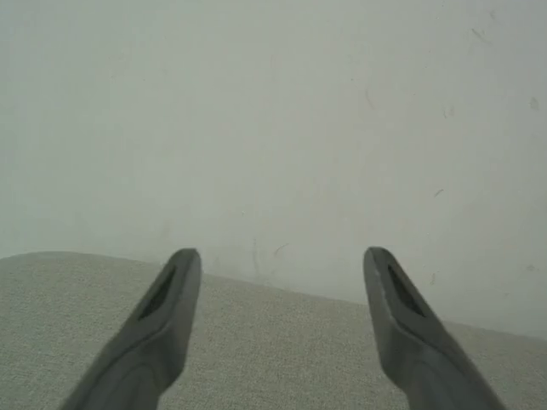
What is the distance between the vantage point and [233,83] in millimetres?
529

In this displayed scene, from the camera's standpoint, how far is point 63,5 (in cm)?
52.7

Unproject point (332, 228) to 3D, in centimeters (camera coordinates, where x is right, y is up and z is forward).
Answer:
(8.1, -3.2, 57.6)

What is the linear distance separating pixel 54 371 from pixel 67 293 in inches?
4.63

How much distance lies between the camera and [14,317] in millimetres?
381

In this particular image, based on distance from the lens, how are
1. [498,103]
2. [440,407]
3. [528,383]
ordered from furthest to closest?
1. [498,103]
2. [528,383]
3. [440,407]

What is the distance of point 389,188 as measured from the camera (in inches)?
21.37

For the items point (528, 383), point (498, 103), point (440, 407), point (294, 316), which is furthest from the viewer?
point (498, 103)

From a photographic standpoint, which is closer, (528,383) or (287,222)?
(528,383)

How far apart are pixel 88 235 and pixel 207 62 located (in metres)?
0.322

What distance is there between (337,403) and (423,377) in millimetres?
250

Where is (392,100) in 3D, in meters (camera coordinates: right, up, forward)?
(0.146, 0.128, 0.503)

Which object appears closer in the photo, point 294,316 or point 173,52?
point 294,316

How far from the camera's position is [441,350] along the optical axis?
74 mm

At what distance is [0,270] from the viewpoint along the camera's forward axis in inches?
18.43

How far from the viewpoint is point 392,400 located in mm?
298

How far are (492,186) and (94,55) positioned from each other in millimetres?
537

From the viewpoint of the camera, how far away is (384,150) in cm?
52.7

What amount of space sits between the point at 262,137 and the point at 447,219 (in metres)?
0.268

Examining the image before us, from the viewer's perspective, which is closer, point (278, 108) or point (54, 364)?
point (54, 364)

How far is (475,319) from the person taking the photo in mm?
580

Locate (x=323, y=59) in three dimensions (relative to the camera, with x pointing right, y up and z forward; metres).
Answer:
(0.061, 0.177, 0.501)

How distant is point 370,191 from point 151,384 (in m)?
0.499
